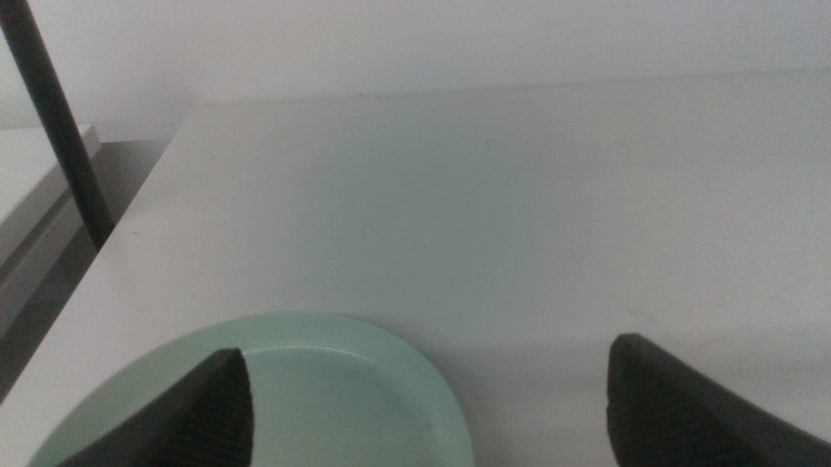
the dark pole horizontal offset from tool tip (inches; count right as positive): -9.2
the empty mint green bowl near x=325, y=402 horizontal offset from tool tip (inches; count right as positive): -1.9
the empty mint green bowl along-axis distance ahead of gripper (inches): 5.4
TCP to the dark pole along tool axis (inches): 11.1
